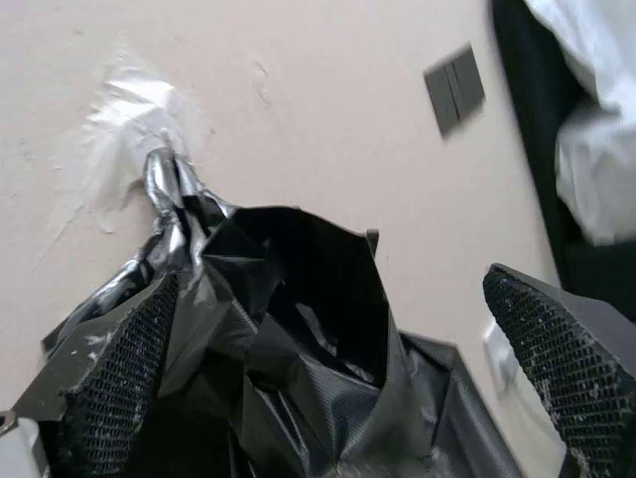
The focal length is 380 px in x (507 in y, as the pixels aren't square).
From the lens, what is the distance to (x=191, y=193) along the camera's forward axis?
380 millimetres

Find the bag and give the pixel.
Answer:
(317, 369)

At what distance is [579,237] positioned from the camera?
1114 mm

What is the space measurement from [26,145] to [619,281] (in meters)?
1.278

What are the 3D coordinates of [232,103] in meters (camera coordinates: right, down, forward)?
(-0.103, -0.121, 0.455)

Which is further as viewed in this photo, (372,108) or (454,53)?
(454,53)

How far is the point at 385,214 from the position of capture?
0.600m

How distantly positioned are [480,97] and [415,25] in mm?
225

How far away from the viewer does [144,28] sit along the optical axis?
1.311ft

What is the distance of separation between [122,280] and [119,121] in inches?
4.75

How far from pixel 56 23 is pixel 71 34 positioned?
1.3 cm

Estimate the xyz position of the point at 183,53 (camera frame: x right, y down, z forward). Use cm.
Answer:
(-15.1, -15.5, 42.4)

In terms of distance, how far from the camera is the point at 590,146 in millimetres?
970

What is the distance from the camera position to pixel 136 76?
1.272ft

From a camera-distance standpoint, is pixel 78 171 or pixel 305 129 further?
pixel 305 129

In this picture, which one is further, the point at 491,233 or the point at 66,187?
the point at 491,233

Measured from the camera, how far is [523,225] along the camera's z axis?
0.925 m

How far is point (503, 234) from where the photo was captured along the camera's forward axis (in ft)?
2.785
